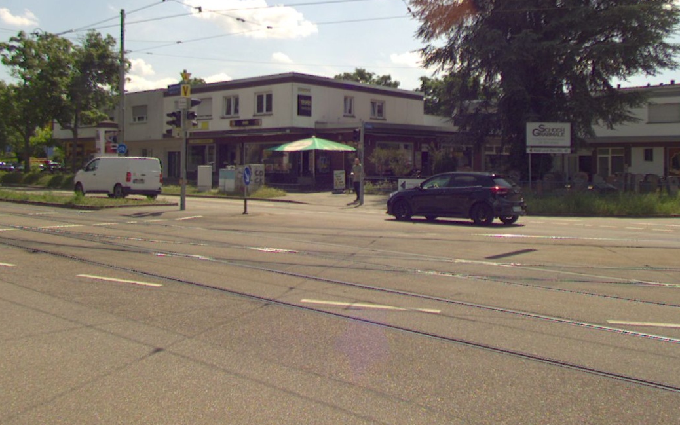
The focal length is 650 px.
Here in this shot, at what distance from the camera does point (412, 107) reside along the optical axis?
4870 centimetres

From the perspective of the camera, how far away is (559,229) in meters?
17.7

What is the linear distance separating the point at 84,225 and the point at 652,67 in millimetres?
28529

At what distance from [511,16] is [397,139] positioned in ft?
38.7

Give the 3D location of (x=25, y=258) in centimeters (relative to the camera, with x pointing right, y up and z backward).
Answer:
(-517, -72, -1078)

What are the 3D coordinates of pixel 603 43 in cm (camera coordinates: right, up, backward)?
(1358, 847, -3324)

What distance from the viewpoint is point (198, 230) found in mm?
15979

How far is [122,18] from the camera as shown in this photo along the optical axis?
39226mm

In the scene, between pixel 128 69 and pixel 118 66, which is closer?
pixel 118 66

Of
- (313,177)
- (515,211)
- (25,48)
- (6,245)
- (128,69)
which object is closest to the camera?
(6,245)

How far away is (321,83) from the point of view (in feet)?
135

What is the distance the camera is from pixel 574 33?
32.2 meters

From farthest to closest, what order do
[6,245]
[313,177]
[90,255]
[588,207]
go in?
1. [313,177]
2. [588,207]
3. [6,245]
4. [90,255]

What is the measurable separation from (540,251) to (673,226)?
30.8 ft

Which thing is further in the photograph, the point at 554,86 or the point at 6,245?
the point at 554,86

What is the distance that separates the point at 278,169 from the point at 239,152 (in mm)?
4042

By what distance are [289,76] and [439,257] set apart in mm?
29398

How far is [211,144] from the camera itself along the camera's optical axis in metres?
47.6

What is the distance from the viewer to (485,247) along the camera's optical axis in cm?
1301

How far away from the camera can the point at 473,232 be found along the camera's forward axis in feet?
52.5

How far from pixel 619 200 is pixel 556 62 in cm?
757

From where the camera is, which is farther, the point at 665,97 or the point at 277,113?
the point at 665,97

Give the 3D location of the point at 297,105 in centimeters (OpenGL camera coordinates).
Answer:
(-265, 638, -3958)
